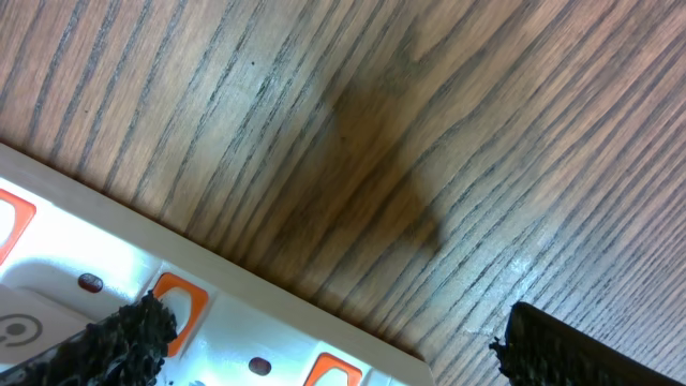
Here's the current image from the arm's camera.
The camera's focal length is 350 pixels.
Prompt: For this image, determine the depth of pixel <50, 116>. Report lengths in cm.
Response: 11.0 cm

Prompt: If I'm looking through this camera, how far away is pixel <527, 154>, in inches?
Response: 4.4 in

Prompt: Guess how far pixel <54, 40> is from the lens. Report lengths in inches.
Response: 4.1 in

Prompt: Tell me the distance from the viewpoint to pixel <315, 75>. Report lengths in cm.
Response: 10.6 cm

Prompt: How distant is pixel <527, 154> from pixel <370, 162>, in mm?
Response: 51 mm

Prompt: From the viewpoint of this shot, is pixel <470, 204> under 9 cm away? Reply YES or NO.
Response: NO

